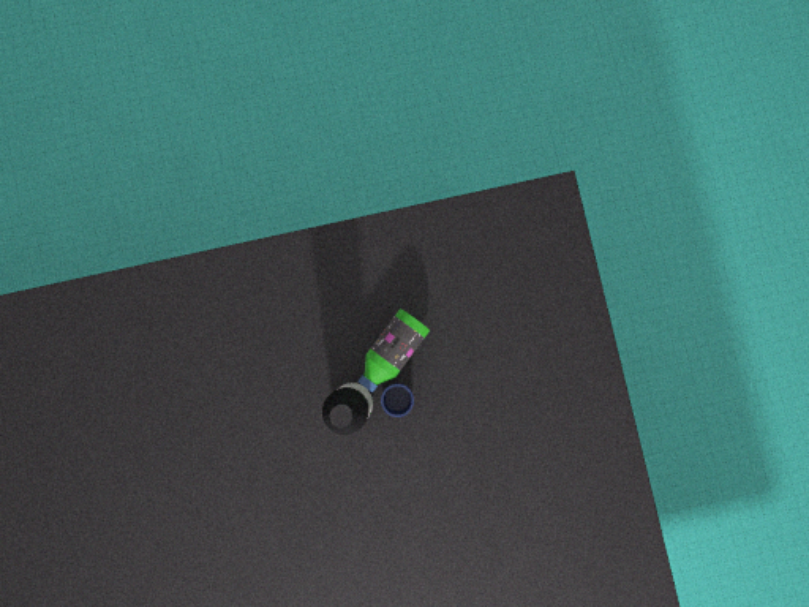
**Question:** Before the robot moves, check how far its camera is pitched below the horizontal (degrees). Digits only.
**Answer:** 86

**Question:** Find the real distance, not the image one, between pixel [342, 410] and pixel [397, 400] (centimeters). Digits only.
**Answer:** 21.5

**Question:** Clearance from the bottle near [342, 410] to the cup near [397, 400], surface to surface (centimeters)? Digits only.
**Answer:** 1.5

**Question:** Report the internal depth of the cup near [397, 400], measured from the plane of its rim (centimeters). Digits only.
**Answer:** 4.5

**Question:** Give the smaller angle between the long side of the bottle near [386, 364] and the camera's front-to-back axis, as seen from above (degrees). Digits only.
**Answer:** 36

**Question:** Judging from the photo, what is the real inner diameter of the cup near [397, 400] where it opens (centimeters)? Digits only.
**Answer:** 4.6

